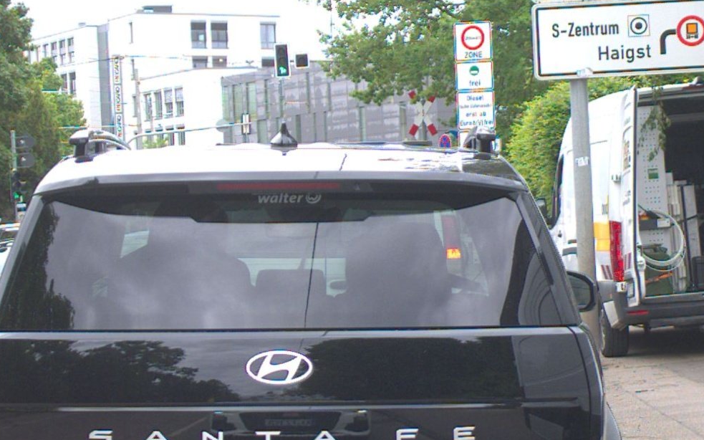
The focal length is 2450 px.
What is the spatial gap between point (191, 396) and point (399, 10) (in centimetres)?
5676

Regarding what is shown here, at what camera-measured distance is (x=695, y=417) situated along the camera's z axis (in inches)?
690

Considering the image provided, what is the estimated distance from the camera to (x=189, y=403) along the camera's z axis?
20.1 ft

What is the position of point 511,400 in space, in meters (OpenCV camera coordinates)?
(0.40, 0.45, 6.16)

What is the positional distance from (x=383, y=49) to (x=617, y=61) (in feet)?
134

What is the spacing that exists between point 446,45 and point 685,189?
1513 inches

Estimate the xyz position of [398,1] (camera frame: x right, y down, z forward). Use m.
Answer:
(1.17, -5.47, 61.97)

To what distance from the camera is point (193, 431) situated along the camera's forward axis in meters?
6.17

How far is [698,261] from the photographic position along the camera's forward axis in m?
23.2

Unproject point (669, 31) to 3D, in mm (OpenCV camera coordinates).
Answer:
(2954, -1744, 22812)

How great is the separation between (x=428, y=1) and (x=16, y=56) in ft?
36.4

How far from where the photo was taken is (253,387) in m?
5.94

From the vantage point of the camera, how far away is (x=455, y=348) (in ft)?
20.1

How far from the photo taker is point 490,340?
6.12m

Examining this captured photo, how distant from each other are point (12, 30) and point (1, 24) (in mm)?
409

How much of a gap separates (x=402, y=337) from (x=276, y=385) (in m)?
0.38

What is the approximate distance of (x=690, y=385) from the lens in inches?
791

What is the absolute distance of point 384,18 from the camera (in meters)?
62.2
